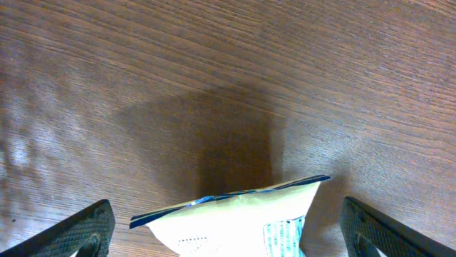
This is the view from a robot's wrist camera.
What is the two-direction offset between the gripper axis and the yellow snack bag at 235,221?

5 mm to the right / 57 mm down.

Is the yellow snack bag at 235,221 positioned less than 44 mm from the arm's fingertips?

No.

